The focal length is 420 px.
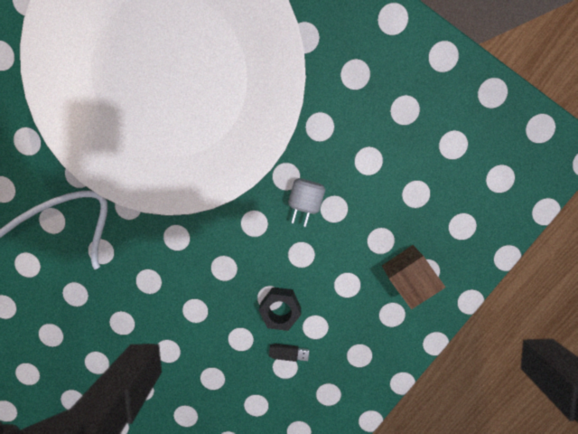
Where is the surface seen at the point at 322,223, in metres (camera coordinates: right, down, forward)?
(0.035, 0.007, 0.437)

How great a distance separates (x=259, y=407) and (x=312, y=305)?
140 mm

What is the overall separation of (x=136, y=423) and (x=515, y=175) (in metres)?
0.500

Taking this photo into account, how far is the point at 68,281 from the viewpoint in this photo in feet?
1.509

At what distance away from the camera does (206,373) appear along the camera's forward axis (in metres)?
0.478

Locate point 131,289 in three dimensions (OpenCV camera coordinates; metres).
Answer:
(-0.172, 0.079, 0.460)

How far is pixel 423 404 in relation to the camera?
1525 mm

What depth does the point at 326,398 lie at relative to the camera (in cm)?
48.0

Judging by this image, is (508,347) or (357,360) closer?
(357,360)

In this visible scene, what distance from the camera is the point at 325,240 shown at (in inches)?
17.36

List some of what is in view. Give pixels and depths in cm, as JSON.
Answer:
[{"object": "nut", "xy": [275, 318], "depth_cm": 45.0}, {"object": "plug", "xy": [306, 197], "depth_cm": 40.4}, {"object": "block", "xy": [413, 277], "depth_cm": 40.5}, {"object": "plate", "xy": [164, 95], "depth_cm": 41.1}]

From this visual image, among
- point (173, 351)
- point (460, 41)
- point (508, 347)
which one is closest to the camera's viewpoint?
point (460, 41)

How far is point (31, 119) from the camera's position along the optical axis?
0.424 metres

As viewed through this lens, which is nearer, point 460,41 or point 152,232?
point 460,41

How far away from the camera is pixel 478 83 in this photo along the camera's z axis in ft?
1.324

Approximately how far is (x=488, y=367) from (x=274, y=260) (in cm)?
135.3

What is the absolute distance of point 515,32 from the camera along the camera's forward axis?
1254 millimetres

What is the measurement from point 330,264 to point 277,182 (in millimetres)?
103
